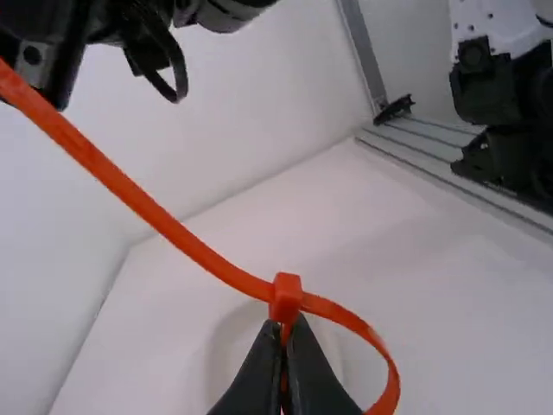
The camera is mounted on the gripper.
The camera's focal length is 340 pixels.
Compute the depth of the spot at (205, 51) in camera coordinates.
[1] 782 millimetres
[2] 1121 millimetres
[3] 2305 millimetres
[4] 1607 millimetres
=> 1
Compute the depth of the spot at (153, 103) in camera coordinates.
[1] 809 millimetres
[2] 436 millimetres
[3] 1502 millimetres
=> 1
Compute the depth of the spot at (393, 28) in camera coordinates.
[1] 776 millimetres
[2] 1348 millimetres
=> 1
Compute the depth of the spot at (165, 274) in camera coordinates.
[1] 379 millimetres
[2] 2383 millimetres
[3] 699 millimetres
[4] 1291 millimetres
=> 3
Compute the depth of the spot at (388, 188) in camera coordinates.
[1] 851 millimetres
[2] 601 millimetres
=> 2
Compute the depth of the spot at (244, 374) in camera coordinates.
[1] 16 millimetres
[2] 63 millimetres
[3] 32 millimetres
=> 2
